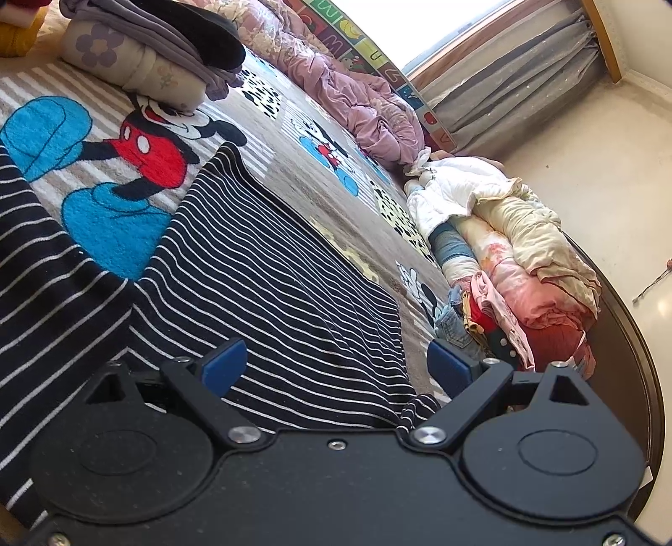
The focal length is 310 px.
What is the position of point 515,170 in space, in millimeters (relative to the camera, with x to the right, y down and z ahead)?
(1155, -652, 1733)

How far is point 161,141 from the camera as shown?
255mm

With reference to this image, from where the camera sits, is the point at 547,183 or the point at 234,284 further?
the point at 547,183

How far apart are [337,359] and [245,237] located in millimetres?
131

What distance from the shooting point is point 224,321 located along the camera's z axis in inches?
7.67

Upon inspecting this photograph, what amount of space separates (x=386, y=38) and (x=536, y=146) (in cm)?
119.1

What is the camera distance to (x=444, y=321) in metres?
0.527

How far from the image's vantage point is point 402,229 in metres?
0.848

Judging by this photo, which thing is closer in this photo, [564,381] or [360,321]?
[564,381]

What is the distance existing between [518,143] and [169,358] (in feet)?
7.486

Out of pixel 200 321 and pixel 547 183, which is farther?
pixel 547 183

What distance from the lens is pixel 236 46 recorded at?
0.296 metres

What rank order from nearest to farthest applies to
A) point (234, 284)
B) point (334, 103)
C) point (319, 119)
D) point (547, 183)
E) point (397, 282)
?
point (234, 284) < point (397, 282) < point (319, 119) < point (334, 103) < point (547, 183)

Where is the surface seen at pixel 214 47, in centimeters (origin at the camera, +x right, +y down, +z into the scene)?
(-14.7, -26.6, 28.3)

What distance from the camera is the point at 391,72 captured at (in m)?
1.444

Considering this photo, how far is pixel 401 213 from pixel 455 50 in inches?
49.03

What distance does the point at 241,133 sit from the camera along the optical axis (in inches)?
15.99

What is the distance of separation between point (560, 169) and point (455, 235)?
1.187 metres

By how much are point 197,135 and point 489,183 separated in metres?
0.965

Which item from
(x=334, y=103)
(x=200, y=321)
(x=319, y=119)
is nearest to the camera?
(x=200, y=321)

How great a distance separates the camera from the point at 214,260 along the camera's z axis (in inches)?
8.65

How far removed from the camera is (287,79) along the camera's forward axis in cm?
104.5

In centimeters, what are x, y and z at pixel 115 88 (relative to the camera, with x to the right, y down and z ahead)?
(-24.5, -20.1, 23.5)
